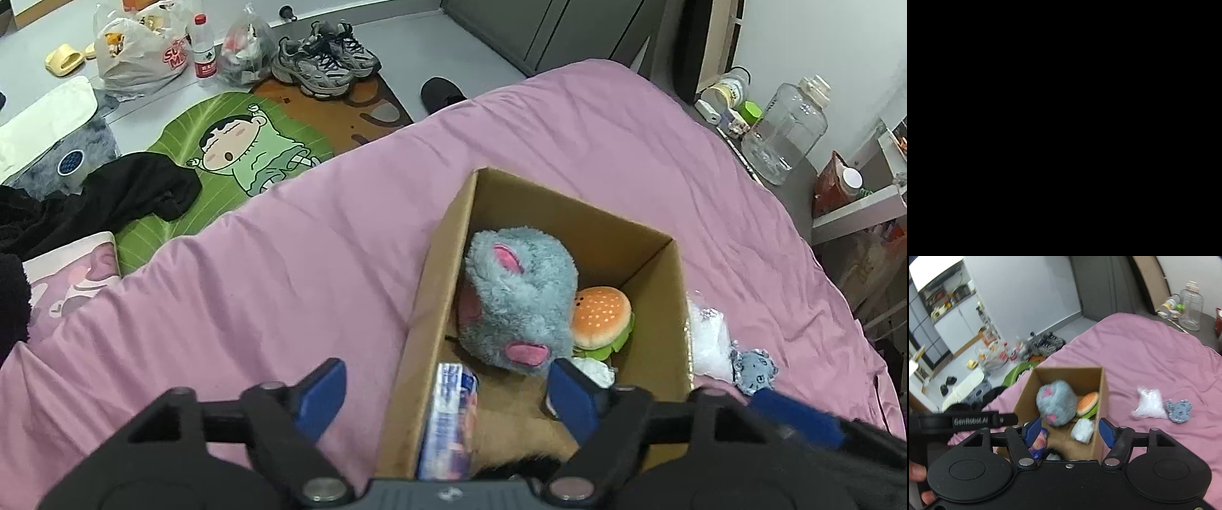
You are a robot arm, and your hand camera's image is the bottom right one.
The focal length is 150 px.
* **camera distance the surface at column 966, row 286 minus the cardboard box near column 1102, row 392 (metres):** 1.26
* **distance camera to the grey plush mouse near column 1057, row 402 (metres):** 0.27
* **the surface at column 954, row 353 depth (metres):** 1.80
